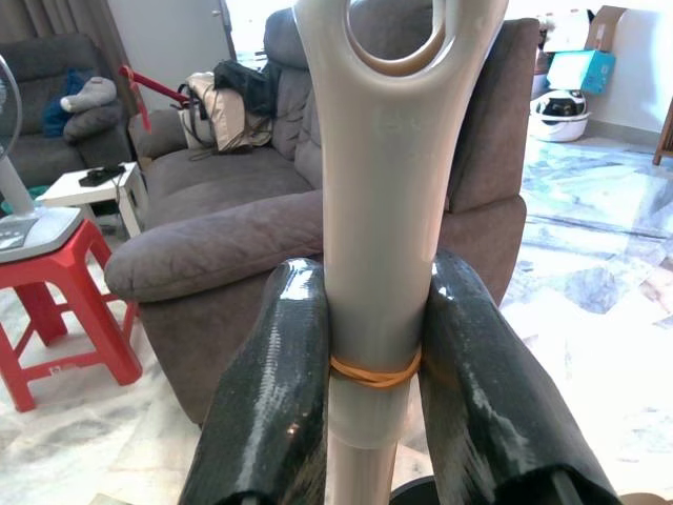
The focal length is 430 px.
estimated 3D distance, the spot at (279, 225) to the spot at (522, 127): 534 millimeters
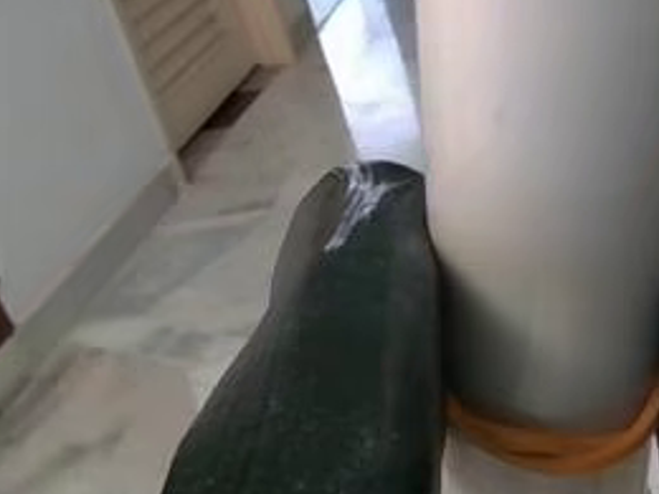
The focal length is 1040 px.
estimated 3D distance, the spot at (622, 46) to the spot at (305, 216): 35 millimeters
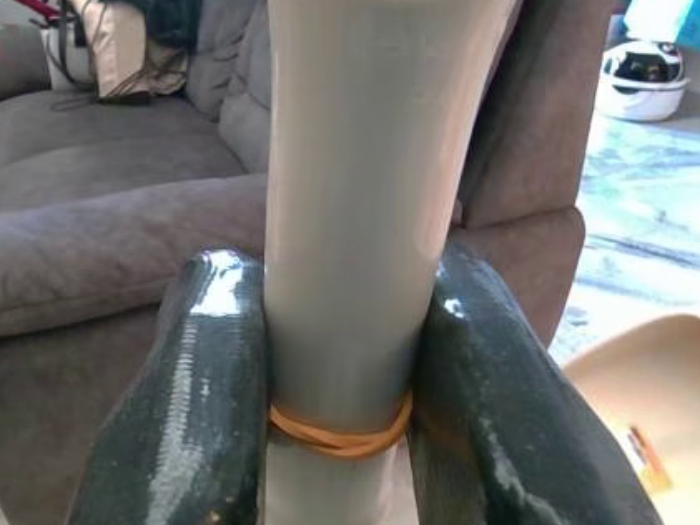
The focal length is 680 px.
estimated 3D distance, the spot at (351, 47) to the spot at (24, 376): 810 millimeters
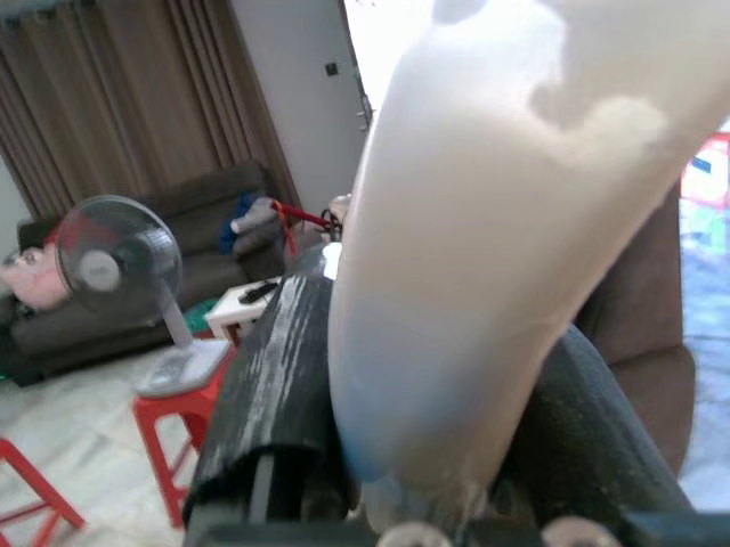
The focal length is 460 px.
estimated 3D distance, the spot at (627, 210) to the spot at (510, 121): 20 millimeters
